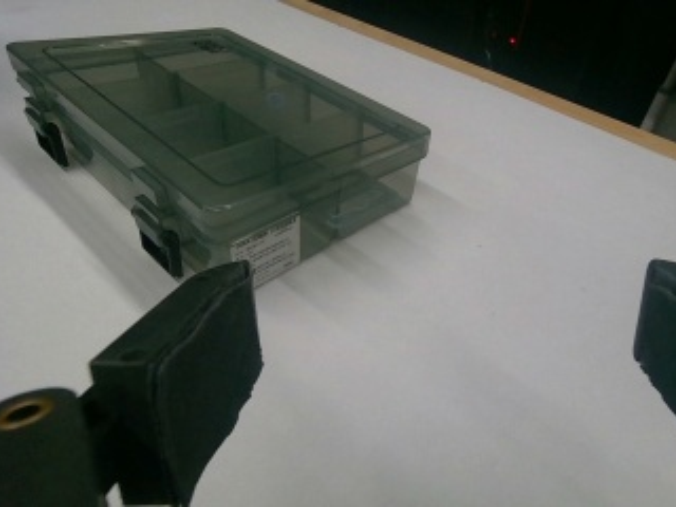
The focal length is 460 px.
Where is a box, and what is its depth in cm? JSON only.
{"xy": [254, 161], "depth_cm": 22.4}
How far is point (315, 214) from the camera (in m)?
0.208
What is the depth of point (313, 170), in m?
0.199
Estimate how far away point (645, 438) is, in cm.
17.7
